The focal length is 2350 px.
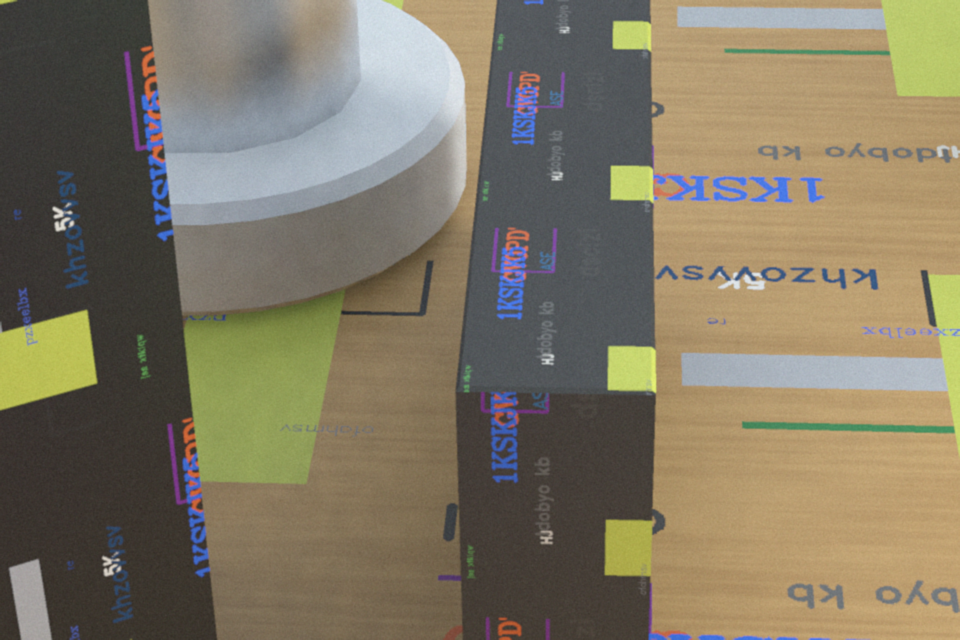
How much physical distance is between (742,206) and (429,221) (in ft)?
0.300

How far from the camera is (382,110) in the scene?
64.8 cm

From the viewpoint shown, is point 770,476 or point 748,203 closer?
point 770,476

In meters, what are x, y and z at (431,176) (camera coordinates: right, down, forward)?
(-0.013, -0.039, 0.642)

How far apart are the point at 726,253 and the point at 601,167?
0.151m

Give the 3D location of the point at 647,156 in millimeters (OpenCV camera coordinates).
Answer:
(36, -35, 508)

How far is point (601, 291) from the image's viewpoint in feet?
1.525

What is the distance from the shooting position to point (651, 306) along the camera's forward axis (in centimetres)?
46.0

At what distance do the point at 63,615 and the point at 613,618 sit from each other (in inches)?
4.27

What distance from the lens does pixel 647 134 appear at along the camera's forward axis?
0.516 meters

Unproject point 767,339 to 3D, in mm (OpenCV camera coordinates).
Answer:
(75, 5, 614)

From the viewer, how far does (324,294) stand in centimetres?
63.3

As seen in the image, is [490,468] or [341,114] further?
[341,114]

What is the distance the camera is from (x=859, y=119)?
71.0 centimetres

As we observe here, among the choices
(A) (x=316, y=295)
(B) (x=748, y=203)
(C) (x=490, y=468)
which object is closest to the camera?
(C) (x=490, y=468)

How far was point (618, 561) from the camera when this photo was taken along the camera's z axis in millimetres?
460

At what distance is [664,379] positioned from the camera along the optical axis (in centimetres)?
60.0

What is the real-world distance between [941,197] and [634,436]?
257 mm

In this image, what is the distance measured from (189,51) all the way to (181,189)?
36 millimetres

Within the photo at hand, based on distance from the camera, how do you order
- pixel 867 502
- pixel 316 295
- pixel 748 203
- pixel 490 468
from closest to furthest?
1. pixel 490 468
2. pixel 867 502
3. pixel 316 295
4. pixel 748 203

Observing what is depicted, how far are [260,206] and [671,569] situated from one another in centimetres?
15.1

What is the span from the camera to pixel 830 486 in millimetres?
563

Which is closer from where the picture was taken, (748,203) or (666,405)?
(666,405)
